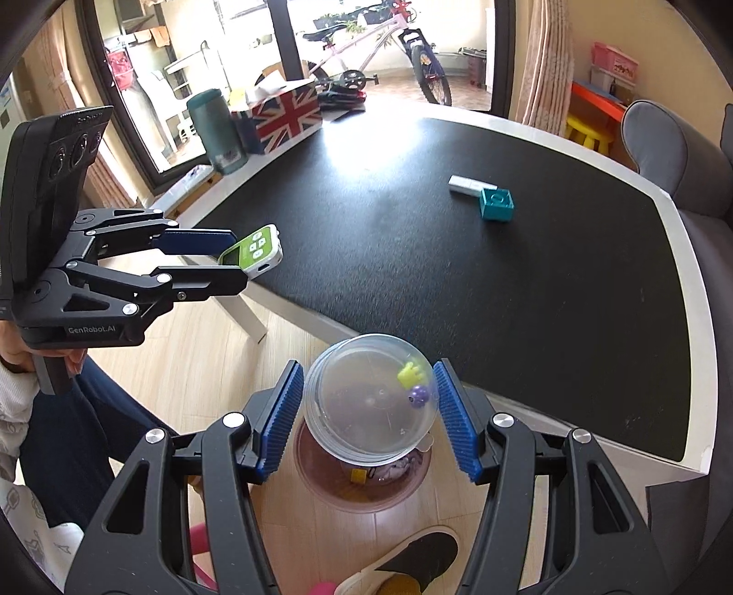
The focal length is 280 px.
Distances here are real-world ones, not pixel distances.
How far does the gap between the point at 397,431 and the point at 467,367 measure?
0.351 feet

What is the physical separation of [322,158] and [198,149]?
6.966 ft

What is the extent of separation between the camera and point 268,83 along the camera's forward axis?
39.4 centimetres

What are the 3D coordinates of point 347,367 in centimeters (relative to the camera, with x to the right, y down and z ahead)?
(-0.8, 2.8, 10.9)

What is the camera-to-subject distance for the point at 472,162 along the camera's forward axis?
0.341 meters

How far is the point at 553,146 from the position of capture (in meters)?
0.370

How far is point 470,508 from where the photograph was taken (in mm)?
443

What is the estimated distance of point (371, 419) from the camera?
0.329 feet

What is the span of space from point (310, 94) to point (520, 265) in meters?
0.485

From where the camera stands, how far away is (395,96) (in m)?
1.592

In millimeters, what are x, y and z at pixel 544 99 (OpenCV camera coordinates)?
(820, -913, 863)

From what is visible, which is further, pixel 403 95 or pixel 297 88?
pixel 403 95

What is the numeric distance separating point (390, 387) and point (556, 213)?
0.302m

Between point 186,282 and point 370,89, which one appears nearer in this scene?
point 186,282

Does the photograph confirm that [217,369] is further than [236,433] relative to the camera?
Yes

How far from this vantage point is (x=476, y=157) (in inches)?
13.72

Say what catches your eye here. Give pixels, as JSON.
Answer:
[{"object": "clear plastic capsule", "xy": [366, 403]}]

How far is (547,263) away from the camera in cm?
23.1
